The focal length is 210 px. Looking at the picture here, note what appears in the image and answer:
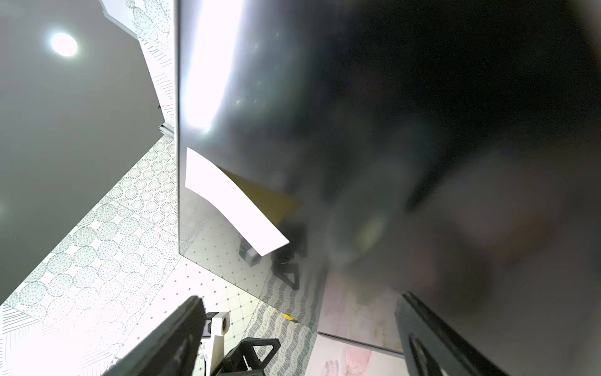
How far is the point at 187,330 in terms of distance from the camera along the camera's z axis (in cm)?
8.1

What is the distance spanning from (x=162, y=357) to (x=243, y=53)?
3.65 inches

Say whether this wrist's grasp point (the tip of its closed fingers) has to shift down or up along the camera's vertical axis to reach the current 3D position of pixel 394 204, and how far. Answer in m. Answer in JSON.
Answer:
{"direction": "up", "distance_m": 0.043}

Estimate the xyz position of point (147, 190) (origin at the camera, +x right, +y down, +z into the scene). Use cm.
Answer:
(-59.2, 2.3, 82.9)

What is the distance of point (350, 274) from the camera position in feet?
0.519

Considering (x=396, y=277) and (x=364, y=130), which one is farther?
(x=396, y=277)

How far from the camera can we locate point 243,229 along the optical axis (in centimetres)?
15.6

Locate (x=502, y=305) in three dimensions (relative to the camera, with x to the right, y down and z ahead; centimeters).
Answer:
(10.8, 6.0, 11.1)

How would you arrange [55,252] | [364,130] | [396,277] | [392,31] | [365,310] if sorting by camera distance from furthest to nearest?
[55,252] → [365,310] → [396,277] → [364,130] → [392,31]

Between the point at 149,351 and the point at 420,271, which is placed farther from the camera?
the point at 420,271

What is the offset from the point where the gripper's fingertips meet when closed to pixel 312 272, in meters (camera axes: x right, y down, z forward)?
(0.013, 0.024, 0.094)

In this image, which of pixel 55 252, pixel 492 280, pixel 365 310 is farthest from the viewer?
pixel 55 252

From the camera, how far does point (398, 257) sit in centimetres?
11.5

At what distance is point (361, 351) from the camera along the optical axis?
0.612 m

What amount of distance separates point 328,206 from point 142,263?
0.908 meters

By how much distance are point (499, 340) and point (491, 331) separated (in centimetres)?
1.2

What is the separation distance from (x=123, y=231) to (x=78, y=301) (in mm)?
221

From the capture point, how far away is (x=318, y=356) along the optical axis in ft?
2.503

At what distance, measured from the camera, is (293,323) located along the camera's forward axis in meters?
0.875

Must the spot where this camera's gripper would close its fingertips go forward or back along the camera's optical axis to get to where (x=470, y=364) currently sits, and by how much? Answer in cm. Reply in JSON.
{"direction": "back", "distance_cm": 3.7}

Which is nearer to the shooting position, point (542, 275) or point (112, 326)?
point (542, 275)

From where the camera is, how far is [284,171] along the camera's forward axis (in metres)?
0.097

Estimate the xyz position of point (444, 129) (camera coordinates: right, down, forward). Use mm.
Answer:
(40, -14, 58)

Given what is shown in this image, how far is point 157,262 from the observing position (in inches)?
30.50

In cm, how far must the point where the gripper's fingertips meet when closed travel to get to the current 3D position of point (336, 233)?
4.1

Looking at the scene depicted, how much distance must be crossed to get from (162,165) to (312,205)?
96.0 centimetres

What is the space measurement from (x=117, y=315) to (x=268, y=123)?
0.953 meters
